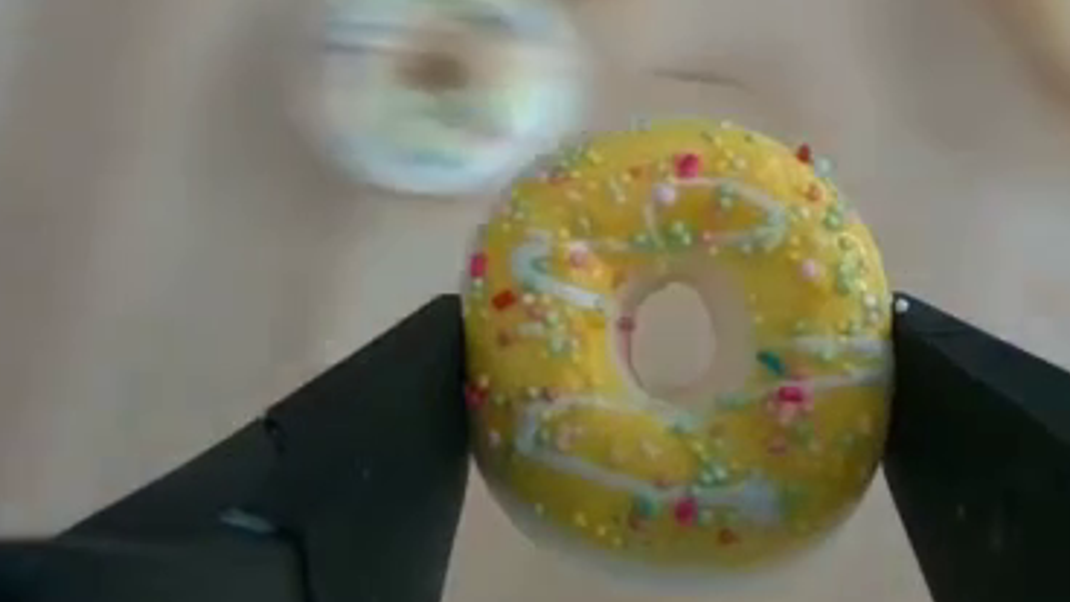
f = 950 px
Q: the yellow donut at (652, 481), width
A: The yellow donut at (652, 481): about 4.3 centimetres.
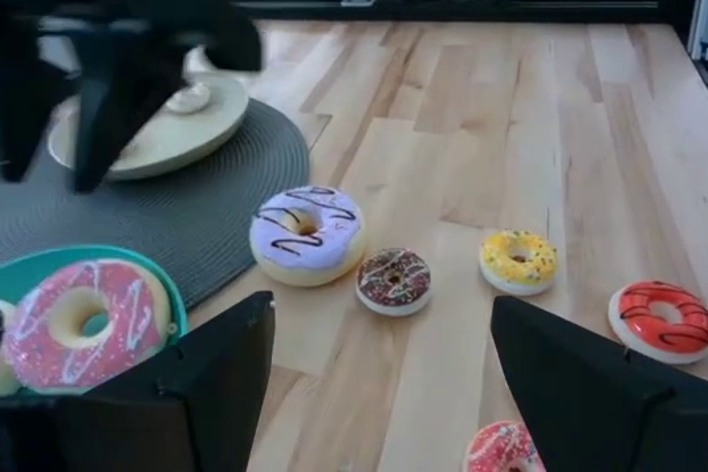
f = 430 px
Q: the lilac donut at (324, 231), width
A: The lilac donut at (324, 231): about 7.5 centimetres.
